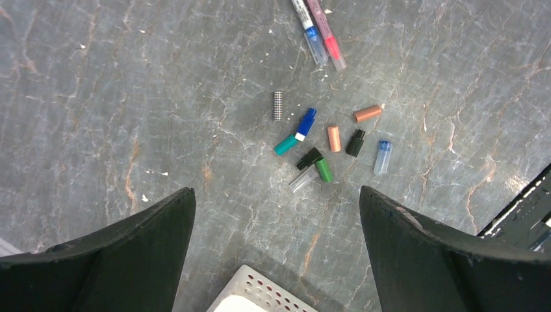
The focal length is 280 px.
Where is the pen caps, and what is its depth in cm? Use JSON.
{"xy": [334, 139], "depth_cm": 34.4}
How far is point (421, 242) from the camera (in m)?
0.083
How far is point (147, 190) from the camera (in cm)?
37.8
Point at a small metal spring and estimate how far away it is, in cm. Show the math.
Pixel: (278, 104)
Edges: (277, 90), (277, 120)
Span in pixels = 120 - 90 = 30 px
Physical span ≈ 3.6 cm
Distance = focal length * physical span / span in pixels = 280 * 3.6 / 30 = 33.6 cm
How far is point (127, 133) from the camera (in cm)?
36.4
